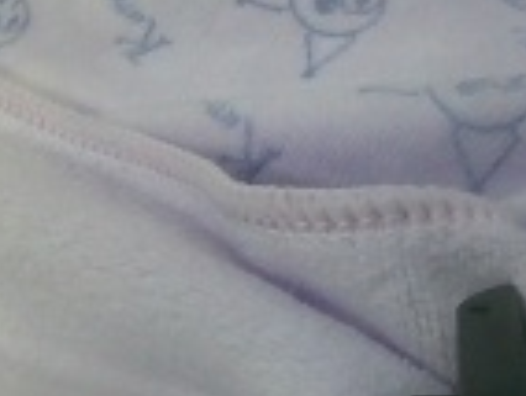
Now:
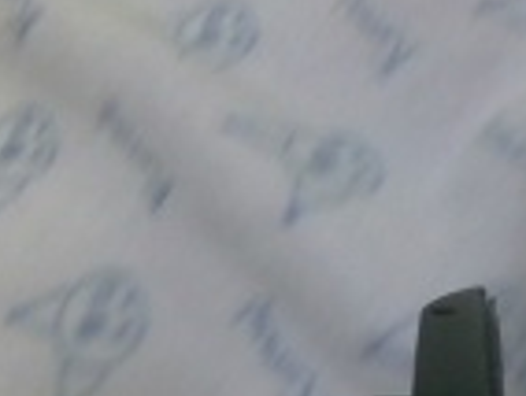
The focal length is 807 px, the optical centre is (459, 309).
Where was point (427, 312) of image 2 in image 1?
moved
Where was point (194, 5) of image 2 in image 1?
out of view
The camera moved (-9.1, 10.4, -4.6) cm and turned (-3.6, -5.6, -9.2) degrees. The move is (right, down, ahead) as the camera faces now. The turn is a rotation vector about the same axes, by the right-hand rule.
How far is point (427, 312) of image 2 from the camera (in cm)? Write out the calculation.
In image 1: it moved, so can't triangulate
Depth by eye ~ 10.1 cm
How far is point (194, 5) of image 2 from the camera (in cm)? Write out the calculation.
In image 1: out of view, so can't triangulate
Depth by eye ~ 18.5 cm
